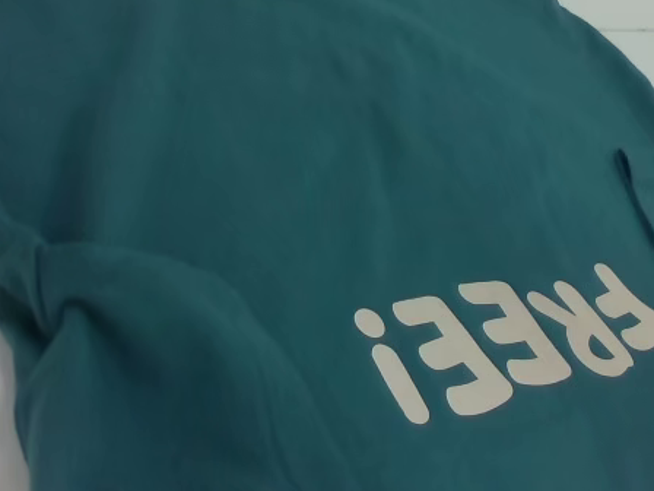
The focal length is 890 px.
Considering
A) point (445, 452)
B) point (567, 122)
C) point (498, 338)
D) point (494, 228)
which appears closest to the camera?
point (445, 452)

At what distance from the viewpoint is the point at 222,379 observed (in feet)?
0.916

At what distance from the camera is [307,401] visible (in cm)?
29.8

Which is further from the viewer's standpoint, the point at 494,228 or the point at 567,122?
the point at 567,122

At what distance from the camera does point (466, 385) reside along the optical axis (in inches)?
13.37

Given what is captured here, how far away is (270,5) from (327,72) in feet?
0.175

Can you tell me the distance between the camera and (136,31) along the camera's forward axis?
405 mm

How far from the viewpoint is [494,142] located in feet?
1.558

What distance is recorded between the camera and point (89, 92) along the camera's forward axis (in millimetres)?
362

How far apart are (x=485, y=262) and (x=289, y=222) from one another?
0.314 ft

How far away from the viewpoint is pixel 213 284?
0.316 m

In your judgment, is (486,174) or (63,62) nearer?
(63,62)

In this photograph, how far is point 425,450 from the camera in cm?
30.8

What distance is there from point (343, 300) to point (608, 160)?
236 millimetres

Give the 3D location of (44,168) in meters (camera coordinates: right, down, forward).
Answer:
(-0.103, -0.028, 0.323)

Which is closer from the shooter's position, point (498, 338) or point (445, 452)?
point (445, 452)

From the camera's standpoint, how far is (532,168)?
472mm

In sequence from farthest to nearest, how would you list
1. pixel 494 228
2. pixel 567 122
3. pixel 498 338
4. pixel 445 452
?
1. pixel 567 122
2. pixel 494 228
3. pixel 498 338
4. pixel 445 452

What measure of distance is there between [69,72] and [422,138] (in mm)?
175

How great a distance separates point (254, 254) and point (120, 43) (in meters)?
0.126

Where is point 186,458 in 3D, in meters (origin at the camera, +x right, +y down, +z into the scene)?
(-0.042, 0.063, 0.260)

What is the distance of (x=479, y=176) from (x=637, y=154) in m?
0.127

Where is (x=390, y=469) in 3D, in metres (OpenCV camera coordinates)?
(0.021, 0.075, 0.295)
